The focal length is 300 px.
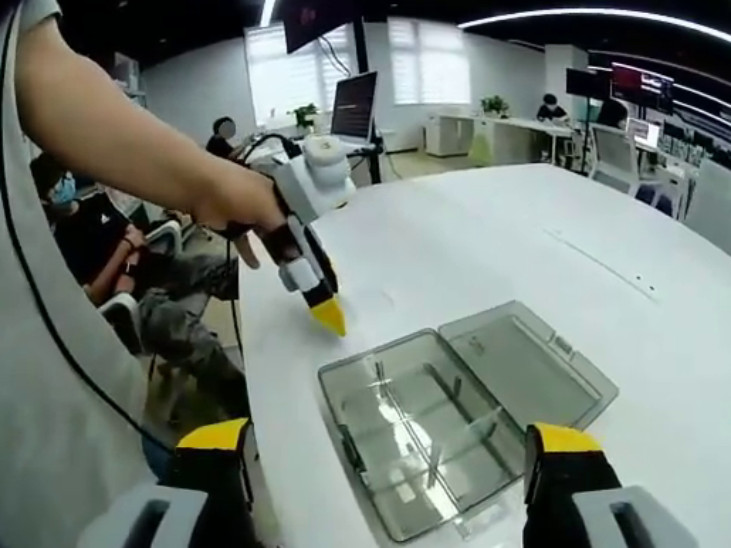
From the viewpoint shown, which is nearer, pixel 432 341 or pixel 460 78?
pixel 432 341

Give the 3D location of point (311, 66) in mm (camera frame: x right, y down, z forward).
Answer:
(-816, -3039, 3544)

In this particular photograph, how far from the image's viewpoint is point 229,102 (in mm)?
3411

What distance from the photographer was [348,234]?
0.59 meters

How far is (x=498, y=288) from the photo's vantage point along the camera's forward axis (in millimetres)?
389

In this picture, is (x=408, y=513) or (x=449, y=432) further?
(x=449, y=432)

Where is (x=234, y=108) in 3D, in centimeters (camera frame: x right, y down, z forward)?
(-186.0, -235.8, 348.0)

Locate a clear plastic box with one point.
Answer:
(430, 430)

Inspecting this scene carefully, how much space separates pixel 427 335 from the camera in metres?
0.28

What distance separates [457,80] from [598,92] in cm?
257.4

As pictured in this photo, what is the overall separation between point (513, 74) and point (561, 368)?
612.8 cm

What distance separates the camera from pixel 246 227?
0.952ft

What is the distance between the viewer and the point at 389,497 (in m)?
0.18

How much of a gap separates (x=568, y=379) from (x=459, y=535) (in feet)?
0.59

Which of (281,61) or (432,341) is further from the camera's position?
(281,61)

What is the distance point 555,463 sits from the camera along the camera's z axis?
0.06 m

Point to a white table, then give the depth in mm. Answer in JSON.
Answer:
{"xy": [585, 273], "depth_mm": 393}

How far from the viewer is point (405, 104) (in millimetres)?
4216

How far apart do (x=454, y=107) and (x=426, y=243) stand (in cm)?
505.3
